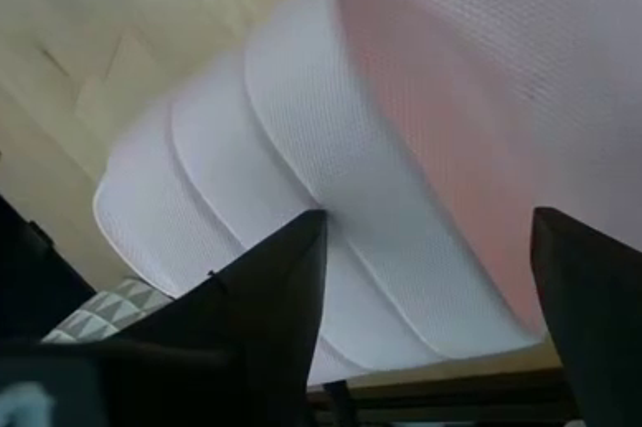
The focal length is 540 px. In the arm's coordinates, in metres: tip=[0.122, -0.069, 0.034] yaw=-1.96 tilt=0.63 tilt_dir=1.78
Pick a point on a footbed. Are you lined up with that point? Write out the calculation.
Footbed: pixel (421, 271)
Going straight down, the gripper lands at: (431, 221)
Gap right in the image: about 0.000 m
Gap up in the image: about -0.015 m
Image right, in the arm's axes = (cos(yaw), sin(yaw)) = (cos(-1.96), sin(-1.96)) = (-0.379, -0.925)
Image up, in the arm's axes = (-sin(yaw), cos(yaw)) = (0.925, -0.379)
Move = gap right * image right + gap up * image up = 0.000 * (-0.379, -0.925) + (-0.015) * (0.925, -0.379) = (-0.014, 0.006) m
New position = tip + move = (0.122, -0.069) + (-0.014, 0.006) = (0.108, -0.063) m
Length of the move = sqrt((-0.014)^2 + 0.006^2) = 0.015 m
Lined up (within 0.02 m)? 0.015 < 0.02, so yes
